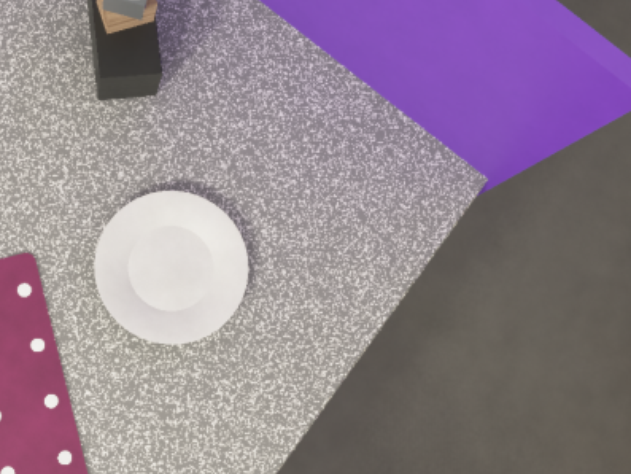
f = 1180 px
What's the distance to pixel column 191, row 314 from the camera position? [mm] 1146 mm
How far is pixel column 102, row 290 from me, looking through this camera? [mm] 1126 mm
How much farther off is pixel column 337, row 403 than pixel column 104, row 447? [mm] 662 mm
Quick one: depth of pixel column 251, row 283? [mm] 1172 mm
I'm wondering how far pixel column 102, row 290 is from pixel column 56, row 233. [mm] 74 mm
